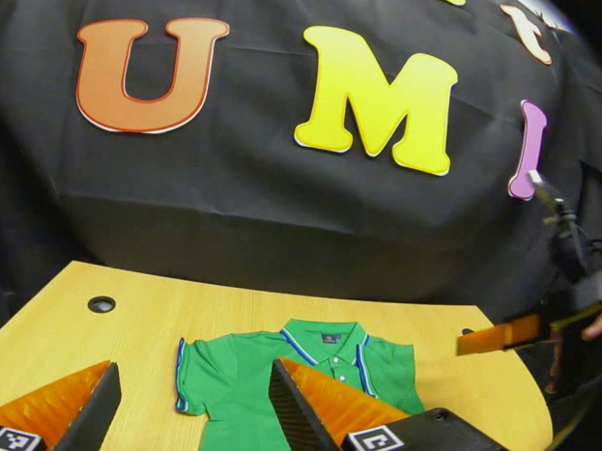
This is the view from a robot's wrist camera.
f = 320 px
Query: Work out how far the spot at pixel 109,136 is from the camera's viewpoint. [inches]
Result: Close to 18.2in.
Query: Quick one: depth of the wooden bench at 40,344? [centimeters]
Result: Estimated at 29.0cm.
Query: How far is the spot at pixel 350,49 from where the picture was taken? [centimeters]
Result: The camera is 49.9cm from the spot at pixel 350,49.
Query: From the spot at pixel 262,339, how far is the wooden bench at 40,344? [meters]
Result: It's about 0.353m.
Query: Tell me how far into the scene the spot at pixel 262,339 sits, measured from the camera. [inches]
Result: It's roughly 18.6in from the lens.
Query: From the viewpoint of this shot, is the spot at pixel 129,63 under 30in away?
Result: yep
